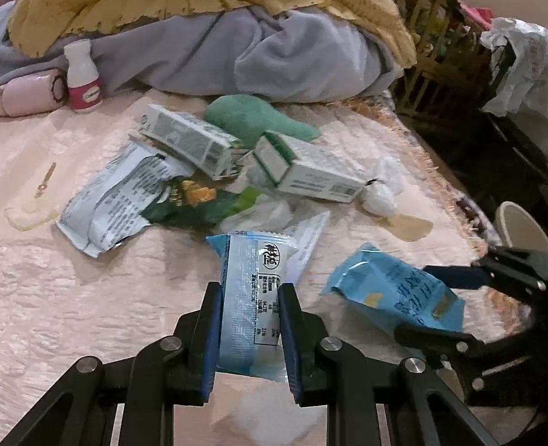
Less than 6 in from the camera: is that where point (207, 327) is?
yep
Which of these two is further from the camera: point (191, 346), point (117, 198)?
point (117, 198)
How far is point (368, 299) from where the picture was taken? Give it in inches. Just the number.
6.4
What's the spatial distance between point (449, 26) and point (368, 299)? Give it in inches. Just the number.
49.0
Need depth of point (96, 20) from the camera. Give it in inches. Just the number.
10.0
